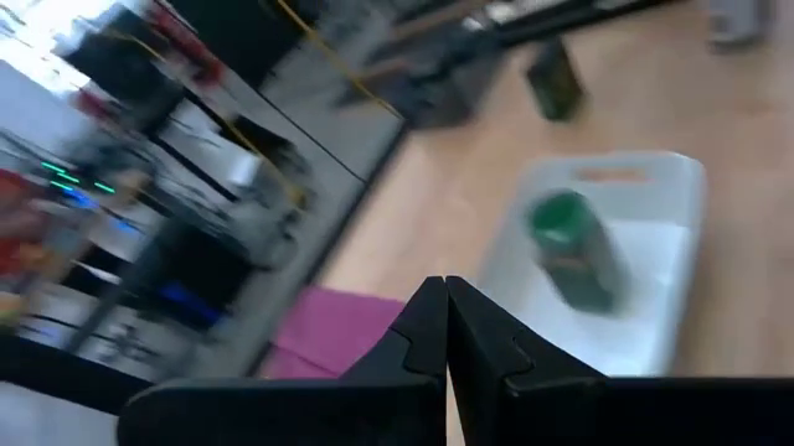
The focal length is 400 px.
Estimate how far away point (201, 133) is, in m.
3.186
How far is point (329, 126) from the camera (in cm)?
334.6
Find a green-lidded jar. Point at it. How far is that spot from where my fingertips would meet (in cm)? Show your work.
Where the fingertips would meet: pixel (438, 297), depth ≈ 11.0 cm
Green-lidded jar: pixel (579, 264), depth ≈ 27.3 cm
Forward = object depth - fingertip depth = 27.3 - 11.0 = 16.3 cm
Right of the fingertips ≈ 11.2 cm
Down from the fingertips ≈ 0.6 cm
Straight-line distance = √(forward² + right² + down²) = √(16.3² + 11.2² + 0.6²) = 19.8 cm
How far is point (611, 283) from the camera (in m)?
0.295
